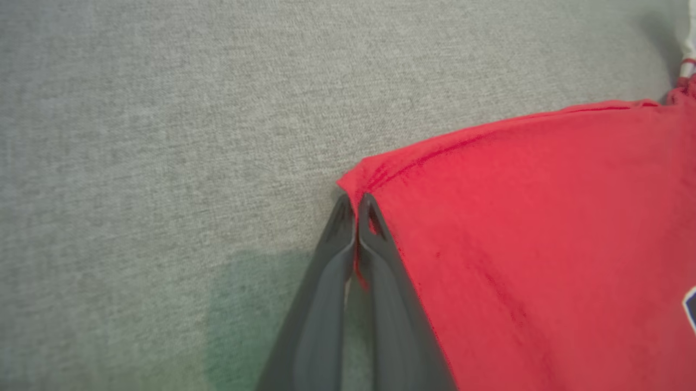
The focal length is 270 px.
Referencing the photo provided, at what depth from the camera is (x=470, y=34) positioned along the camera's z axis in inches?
5.30

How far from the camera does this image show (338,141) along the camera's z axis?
10.2 centimetres

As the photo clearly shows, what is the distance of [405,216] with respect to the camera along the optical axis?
0.097 meters

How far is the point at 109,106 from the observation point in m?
0.090

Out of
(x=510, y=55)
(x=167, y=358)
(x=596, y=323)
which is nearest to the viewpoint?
(x=167, y=358)

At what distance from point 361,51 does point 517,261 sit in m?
0.107

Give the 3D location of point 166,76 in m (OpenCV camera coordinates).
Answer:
(-0.067, -0.042, 0.098)

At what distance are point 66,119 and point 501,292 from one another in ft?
0.537

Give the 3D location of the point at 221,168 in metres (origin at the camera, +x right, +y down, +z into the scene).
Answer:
(-0.043, -0.007, 0.091)

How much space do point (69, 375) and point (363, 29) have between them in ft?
0.524

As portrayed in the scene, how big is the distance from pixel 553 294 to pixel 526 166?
52 mm

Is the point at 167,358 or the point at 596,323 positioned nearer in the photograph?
the point at 167,358

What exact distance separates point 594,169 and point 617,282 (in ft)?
0.166

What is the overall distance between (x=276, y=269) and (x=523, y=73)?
149 mm

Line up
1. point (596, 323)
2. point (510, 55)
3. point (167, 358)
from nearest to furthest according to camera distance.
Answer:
point (167, 358), point (596, 323), point (510, 55)

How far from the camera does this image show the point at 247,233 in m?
0.086

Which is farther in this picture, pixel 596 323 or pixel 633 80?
pixel 633 80

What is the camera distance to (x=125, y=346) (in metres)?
0.071

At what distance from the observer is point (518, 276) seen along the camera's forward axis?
9.8 centimetres

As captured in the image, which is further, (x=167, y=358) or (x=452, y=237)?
(x=452, y=237)

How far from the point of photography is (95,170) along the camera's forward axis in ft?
0.273

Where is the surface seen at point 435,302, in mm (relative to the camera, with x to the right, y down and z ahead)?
(30, 39, 90)

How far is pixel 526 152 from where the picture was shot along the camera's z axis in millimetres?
117
